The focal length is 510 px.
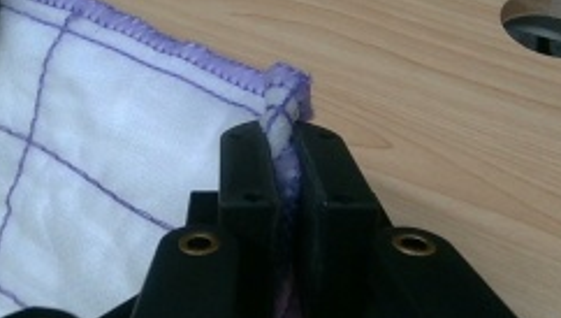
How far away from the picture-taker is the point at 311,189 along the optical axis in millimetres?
80

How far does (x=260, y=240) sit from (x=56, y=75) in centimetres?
7.3

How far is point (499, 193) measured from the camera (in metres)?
0.20

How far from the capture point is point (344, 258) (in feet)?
0.25

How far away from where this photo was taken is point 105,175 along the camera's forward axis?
104mm

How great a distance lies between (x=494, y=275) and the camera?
0.18 meters

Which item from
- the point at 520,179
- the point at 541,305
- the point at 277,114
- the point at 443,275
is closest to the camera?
the point at 443,275

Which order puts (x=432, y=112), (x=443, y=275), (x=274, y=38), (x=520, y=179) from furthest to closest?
(x=274, y=38) > (x=432, y=112) > (x=520, y=179) > (x=443, y=275)

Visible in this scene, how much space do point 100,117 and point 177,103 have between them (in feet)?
0.06

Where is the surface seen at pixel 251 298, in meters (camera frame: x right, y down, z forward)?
(-0.005, 0.021, 0.077)

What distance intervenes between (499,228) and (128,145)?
0.14 metres

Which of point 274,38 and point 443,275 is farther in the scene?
point 274,38

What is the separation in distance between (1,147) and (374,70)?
16.8 centimetres

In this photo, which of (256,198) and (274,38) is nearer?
(256,198)

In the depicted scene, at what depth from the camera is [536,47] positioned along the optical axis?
0.854 feet

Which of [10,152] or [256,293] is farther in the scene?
[10,152]

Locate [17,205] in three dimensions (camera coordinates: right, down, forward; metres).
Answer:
(-0.065, 0.012, 0.119)

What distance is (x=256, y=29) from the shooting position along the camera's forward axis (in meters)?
0.26

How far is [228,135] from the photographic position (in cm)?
9.3

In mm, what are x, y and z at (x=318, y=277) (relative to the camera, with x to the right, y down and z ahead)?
(5, 18, 77)

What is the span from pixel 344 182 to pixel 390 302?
20mm

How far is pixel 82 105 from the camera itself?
0.363 ft

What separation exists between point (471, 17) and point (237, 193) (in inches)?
8.63
